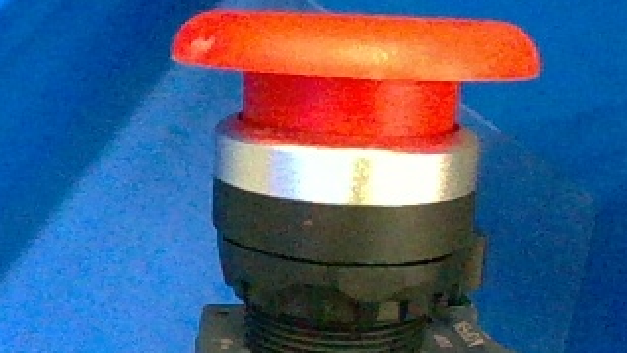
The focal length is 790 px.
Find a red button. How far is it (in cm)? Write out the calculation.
Location: (351, 62)
Endpoints: (352, 138), (357, 16)
Apparent size = sqrt((357 - 352)**2 + (138 - 16)**2) = 122 px
Actual size ~ 1.2 cm
Distance = focal length * actual size / apparent size = 790 * 1.2 / 122 = 7.8 cm
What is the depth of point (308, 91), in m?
0.077
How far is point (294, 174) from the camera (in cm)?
7.7
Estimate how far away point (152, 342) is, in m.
0.384
